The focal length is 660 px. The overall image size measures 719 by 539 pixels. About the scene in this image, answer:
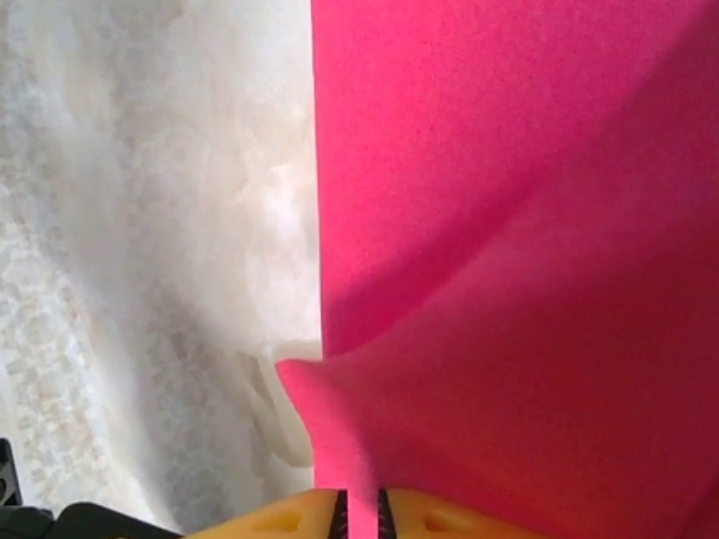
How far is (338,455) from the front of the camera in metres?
0.103

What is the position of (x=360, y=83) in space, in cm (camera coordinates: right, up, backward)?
(0.0, 2.3, -8.1)

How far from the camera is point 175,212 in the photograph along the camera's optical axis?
0.467ft

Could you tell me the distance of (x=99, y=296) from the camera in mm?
204

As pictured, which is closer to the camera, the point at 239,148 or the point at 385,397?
the point at 385,397

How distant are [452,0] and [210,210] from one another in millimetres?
74

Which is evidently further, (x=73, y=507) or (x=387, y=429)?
(x=73, y=507)

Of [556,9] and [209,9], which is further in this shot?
[209,9]

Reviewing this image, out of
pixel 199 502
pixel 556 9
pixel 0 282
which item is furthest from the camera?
pixel 0 282

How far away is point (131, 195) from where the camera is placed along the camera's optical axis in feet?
0.530

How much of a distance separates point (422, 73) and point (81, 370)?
0.211 meters

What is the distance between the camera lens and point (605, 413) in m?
0.064

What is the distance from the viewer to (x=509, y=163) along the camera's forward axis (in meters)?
0.067

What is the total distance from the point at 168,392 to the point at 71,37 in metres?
0.096

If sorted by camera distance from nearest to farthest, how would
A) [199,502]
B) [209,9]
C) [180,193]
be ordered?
1. [209,9]
2. [180,193]
3. [199,502]

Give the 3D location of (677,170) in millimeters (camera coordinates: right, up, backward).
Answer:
(26, 8, -53)

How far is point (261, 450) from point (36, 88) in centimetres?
14.5

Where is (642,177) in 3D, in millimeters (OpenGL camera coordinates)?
(24, 8, -55)

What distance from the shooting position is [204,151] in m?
0.126

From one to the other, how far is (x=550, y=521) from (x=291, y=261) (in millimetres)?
57

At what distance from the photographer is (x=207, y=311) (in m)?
0.141

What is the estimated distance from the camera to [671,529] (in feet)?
0.202
